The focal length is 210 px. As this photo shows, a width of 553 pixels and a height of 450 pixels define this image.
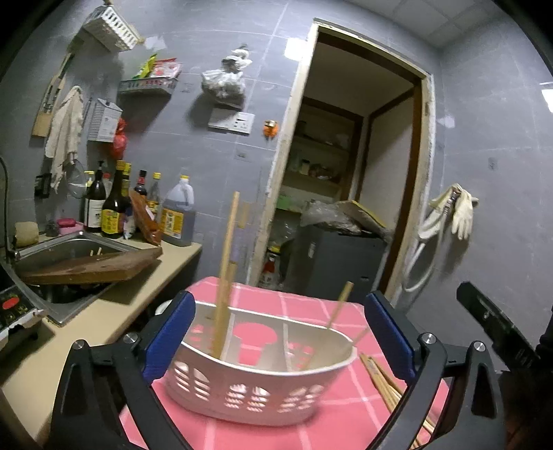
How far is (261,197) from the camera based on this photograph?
812mm

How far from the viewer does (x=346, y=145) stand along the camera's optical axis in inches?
79.68

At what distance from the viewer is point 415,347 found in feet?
0.20

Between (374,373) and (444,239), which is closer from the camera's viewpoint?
(374,373)

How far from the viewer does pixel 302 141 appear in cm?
202.9

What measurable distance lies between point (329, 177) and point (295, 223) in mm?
608

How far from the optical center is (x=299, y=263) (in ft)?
4.99

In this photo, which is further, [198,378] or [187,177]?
[187,177]

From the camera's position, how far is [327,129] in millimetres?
2018

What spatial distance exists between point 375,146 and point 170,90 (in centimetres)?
174.9

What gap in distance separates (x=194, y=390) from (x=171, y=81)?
967 mm

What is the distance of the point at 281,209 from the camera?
2065mm

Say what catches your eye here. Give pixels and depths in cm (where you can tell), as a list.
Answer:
- steel sink (65, 249)
- pantry doorway (349, 172): 203.7 cm
- desk (103, 311): 26.0 cm

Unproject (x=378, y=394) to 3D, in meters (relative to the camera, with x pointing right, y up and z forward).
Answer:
(0.160, -0.255, 0.237)

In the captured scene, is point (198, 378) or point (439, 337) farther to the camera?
point (439, 337)

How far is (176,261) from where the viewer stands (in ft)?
1.89

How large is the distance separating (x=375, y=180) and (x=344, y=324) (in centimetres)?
156.1

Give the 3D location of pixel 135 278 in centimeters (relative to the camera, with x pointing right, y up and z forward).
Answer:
(-33.0, -10.4, 40.5)
